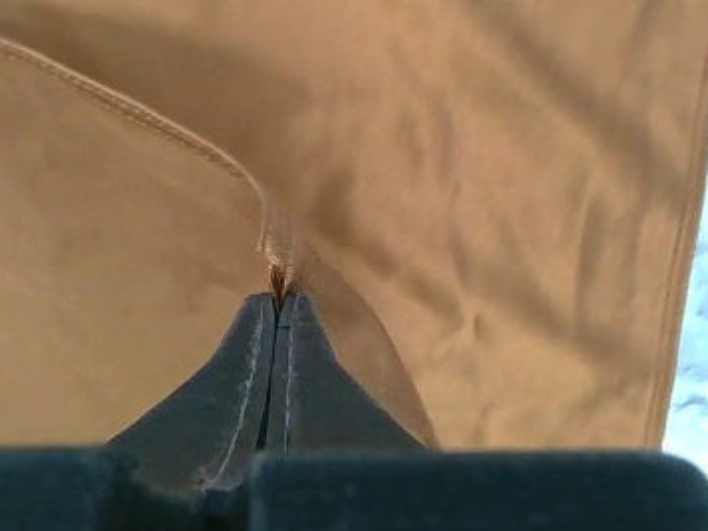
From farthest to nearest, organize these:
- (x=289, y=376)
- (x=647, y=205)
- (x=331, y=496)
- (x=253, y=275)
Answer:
(x=647, y=205), (x=253, y=275), (x=289, y=376), (x=331, y=496)

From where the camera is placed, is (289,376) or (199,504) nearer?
(199,504)

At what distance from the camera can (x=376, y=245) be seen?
0.255 metres

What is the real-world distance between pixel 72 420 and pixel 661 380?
197 millimetres

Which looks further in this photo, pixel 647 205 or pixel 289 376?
pixel 647 205

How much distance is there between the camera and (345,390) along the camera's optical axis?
0.320 ft

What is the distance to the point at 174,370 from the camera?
0.230m

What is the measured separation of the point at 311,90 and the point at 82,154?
7.1 centimetres

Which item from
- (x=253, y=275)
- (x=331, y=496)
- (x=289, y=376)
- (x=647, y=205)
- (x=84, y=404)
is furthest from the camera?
(x=647, y=205)

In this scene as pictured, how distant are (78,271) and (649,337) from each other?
0.619 ft

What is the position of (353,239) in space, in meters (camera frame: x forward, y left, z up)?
(0.253, 0.001, 0.009)

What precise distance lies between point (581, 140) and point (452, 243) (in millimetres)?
53

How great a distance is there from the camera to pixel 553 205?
25.7 centimetres

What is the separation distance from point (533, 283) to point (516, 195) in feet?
0.101

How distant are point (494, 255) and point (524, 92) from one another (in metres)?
0.054

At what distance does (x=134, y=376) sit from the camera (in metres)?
0.231

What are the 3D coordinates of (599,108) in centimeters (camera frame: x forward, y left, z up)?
(24.8, -7.8, 5.0)

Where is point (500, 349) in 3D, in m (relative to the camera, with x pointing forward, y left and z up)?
(0.270, -0.049, -0.028)

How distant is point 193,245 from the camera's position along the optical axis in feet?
0.710

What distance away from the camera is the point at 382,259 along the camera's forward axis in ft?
0.840

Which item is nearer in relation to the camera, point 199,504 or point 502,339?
point 199,504

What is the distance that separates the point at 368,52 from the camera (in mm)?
237

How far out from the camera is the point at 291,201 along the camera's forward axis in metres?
0.248
